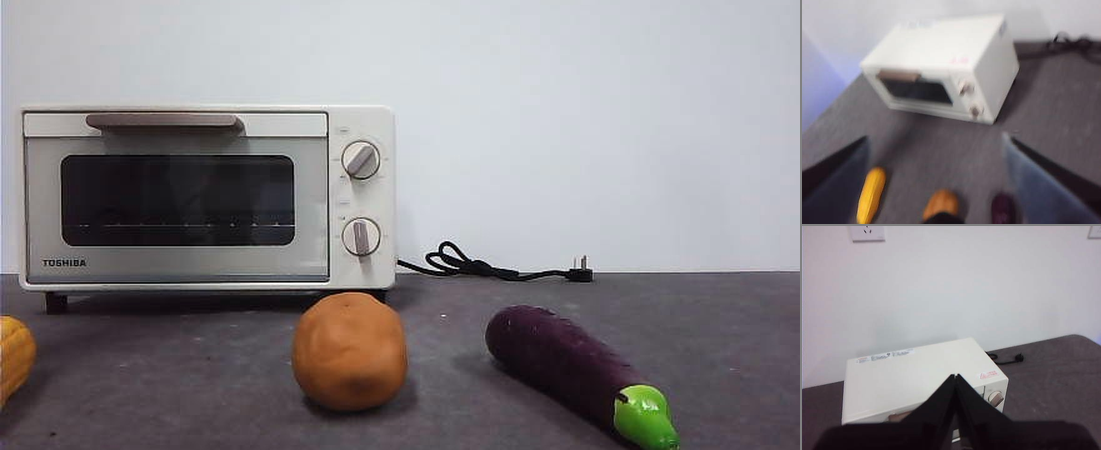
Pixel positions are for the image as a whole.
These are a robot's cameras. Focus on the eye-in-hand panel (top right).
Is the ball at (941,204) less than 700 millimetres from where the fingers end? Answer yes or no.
yes
